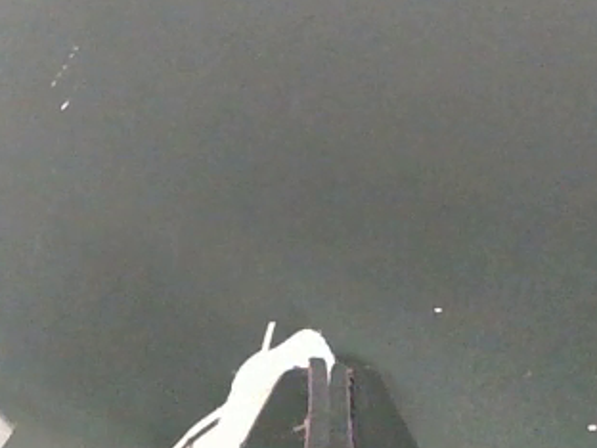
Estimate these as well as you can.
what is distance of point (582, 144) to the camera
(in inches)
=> 13.8 inches, roughly.
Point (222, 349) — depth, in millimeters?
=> Close to 371 millimeters.
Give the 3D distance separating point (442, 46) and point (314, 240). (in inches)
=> Close to 4.9 inches.
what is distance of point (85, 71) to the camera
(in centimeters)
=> I'd say 46.0 centimeters.
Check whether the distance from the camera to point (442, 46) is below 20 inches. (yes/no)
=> yes
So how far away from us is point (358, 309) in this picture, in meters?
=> It's 0.358 meters away.
